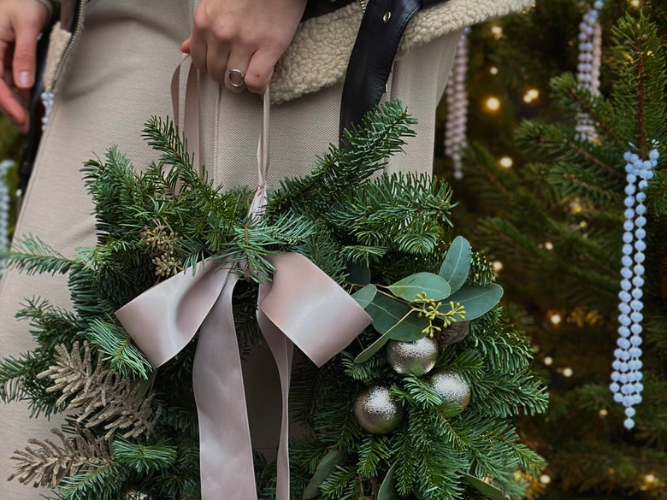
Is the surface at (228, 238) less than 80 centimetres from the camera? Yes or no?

no

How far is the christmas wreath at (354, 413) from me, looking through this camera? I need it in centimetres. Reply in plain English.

From the viewpoint of this photo, the christmas wreath at (354, 413) is 156.5 centimetres away.

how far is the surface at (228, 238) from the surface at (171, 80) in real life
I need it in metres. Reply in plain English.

Measured in 3D, the distance from the surface at (171, 80) to the surface at (228, 238) is 0.239 metres.

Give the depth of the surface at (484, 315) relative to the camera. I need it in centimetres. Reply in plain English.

The camera is separated from the surface at (484, 315) by 158.8 centimetres.

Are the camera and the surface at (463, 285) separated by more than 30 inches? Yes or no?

yes

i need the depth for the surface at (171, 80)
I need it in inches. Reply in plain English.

From the viewpoint of this photo, the surface at (171, 80) is 67.1 inches away.

